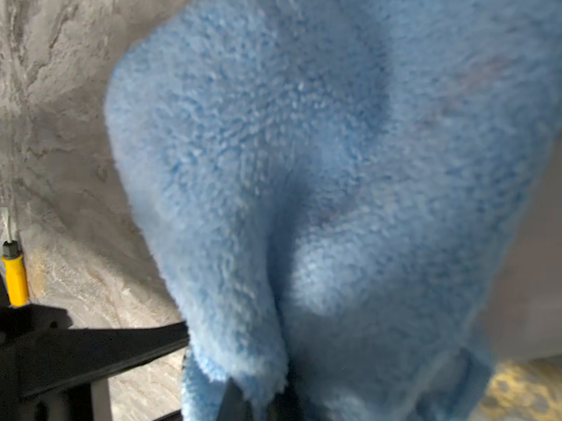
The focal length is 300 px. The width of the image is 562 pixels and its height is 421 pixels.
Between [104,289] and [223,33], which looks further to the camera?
[104,289]

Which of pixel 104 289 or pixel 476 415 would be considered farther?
pixel 104 289

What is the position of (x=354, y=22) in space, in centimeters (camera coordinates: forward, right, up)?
(6.9, 1.7, 4.1)

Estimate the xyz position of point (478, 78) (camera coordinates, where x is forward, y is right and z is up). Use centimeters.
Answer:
(6.6, 4.3, 2.7)

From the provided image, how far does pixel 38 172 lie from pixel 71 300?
0.12m

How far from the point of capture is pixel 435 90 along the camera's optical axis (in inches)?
2.69

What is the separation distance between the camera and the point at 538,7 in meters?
0.06

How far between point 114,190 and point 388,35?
18.8 cm

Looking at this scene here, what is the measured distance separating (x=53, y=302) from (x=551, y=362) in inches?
16.35

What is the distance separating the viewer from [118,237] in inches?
8.28

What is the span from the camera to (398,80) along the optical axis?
0.231 feet

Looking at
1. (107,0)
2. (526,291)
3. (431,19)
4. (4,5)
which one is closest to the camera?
(431,19)

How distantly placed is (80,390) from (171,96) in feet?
0.46

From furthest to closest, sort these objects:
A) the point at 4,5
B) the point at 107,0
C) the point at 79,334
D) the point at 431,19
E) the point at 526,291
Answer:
the point at 4,5 > the point at 107,0 > the point at 79,334 > the point at 526,291 > the point at 431,19

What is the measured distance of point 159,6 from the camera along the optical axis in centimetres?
13.4

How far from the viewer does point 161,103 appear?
72 millimetres

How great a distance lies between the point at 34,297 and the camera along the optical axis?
368 millimetres

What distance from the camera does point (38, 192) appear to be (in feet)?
0.90

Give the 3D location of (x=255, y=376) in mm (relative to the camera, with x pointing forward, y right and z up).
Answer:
(79, -7, -40)

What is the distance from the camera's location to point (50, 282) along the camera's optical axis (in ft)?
1.04

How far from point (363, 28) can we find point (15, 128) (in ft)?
1.12

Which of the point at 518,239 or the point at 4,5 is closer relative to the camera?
the point at 518,239
